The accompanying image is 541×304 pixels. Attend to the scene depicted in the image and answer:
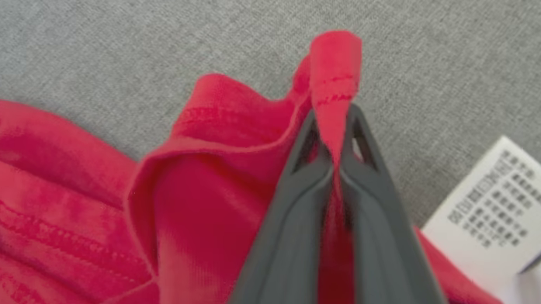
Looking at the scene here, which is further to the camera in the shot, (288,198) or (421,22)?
(421,22)

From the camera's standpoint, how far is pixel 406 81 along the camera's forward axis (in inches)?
4.90

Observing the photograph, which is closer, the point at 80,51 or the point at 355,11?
the point at 355,11

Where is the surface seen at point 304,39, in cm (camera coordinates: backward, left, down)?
(-13.6, -1.3, -4.2)

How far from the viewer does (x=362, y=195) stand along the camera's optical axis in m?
0.072

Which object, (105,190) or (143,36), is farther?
(143,36)

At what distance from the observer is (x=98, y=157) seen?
0.138 m

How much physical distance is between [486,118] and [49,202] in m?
0.142

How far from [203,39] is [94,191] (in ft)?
0.212

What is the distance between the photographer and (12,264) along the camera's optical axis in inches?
4.86

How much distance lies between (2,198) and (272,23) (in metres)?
0.104

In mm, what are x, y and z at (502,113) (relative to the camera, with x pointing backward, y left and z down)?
(-116, -77, -12)

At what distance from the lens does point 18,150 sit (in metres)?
0.143

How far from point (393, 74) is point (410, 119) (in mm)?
17

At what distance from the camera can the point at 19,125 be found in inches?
5.76

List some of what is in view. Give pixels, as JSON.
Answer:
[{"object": "garment", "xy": [199, 191]}, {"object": "white care label", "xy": [505, 200]}]

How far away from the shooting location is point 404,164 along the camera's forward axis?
0.120 meters

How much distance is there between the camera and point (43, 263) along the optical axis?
0.124 meters
